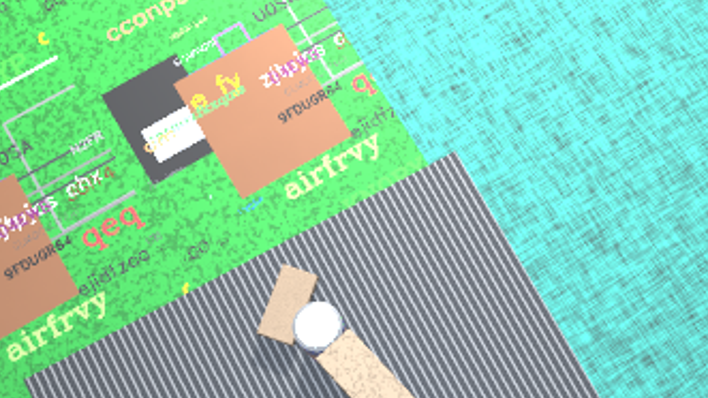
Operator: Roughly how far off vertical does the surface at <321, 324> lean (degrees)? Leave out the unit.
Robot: 90
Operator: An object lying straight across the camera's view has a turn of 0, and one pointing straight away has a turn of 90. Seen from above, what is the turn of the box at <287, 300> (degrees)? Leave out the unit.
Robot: 70
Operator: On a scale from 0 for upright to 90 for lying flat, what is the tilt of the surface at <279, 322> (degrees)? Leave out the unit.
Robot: 90
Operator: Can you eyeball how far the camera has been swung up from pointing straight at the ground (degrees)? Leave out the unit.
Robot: 17
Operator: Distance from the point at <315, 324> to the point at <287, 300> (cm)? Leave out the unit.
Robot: 13
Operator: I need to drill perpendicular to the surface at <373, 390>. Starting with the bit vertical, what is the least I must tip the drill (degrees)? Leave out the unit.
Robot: 0
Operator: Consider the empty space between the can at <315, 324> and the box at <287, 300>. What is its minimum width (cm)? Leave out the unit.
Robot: 1
